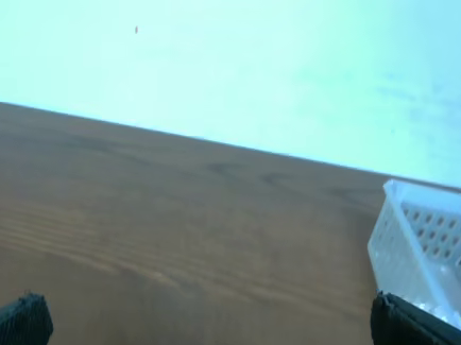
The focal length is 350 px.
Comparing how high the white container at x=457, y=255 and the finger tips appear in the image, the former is higher.
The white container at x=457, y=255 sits 43 cm from the gripper's fingertips.
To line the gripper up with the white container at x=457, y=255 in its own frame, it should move 30 cm right and 18 cm down.
